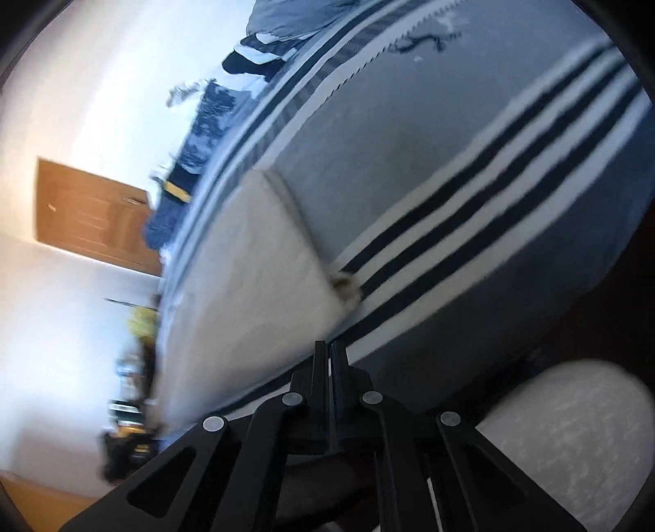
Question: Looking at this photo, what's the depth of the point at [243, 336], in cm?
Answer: around 24.2 centimetres

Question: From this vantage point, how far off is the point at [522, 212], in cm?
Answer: around 11.3 centimetres

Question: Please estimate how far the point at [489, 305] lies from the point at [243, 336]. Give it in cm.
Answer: around 21.6 centimetres

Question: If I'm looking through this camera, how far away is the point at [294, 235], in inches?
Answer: around 9.4 inches

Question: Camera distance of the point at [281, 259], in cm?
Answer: around 23.3 centimetres

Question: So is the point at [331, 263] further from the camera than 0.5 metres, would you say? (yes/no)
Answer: no

